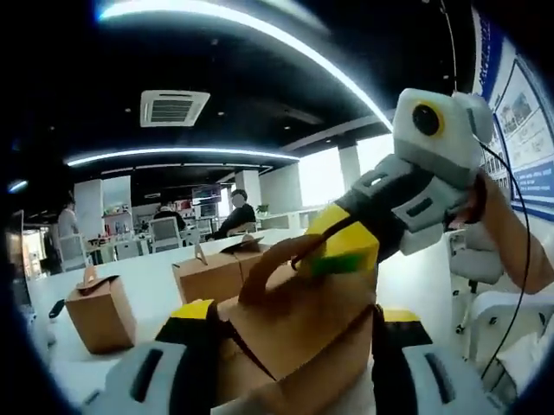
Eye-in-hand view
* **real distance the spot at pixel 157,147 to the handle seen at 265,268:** 3.9 m
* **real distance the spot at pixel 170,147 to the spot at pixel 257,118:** 1.8 m
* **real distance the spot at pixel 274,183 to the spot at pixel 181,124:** 3.9 m
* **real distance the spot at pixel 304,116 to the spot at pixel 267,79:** 1.4 m
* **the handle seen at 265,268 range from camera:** 0.1 m
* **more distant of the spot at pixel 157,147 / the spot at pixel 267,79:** the spot at pixel 157,147
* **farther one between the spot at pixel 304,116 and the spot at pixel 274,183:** the spot at pixel 274,183
